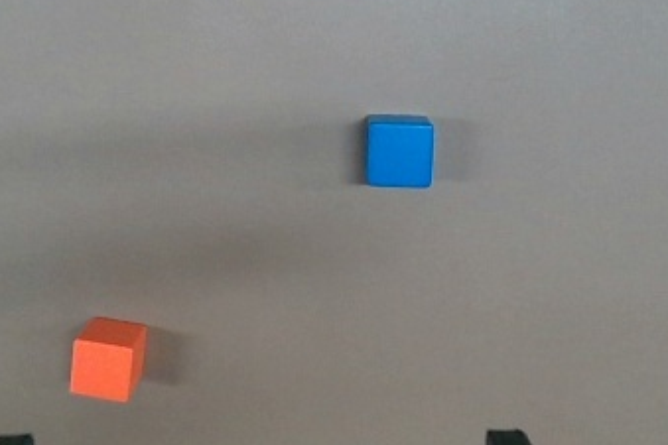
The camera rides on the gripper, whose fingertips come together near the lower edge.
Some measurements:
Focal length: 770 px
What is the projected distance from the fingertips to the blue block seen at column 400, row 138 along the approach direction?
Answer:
Around 421 millimetres
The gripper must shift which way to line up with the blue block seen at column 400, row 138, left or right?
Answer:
Right
